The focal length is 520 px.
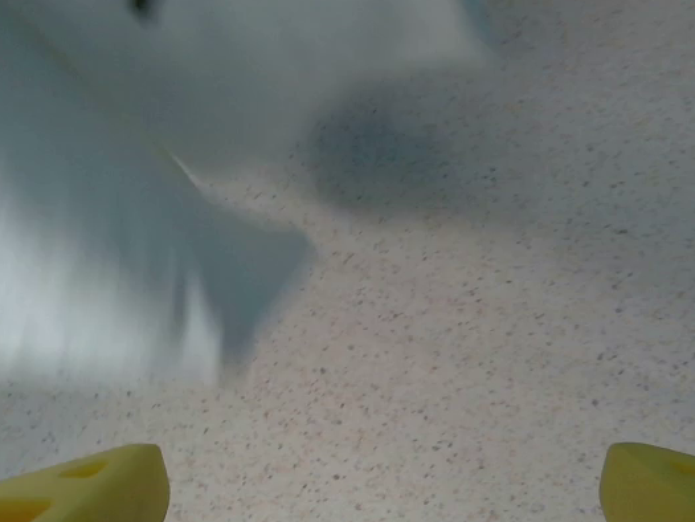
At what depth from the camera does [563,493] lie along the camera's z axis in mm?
318

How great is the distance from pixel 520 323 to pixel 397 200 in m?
0.137

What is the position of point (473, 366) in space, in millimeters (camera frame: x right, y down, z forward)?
(89, 74, 359)

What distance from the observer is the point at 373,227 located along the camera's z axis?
0.416m

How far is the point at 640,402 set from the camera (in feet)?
1.074

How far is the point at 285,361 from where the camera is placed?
1.278 ft

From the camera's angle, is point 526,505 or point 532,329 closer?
point 526,505

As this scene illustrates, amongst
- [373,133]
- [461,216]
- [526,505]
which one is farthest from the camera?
[373,133]

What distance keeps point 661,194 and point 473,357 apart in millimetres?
189

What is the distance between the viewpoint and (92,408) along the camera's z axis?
0.408 metres

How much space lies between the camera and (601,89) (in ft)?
1.376

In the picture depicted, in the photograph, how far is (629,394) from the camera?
331mm

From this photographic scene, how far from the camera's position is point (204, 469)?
0.372 meters

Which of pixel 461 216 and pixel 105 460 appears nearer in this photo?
pixel 105 460

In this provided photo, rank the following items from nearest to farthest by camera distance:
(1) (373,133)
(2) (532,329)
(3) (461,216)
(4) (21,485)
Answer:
(4) (21,485)
(2) (532,329)
(3) (461,216)
(1) (373,133)

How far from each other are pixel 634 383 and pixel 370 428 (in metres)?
0.182

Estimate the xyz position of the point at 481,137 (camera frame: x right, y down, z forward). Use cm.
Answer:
(11.1, -10.2, 42.6)

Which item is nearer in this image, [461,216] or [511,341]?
[511,341]

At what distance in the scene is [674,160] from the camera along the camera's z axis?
384mm

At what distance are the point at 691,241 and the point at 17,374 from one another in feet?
1.754

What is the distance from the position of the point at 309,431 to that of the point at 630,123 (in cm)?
34.4

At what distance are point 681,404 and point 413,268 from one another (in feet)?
0.665

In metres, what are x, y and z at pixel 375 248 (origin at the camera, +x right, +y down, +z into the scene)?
(0.022, -0.010, 0.409)
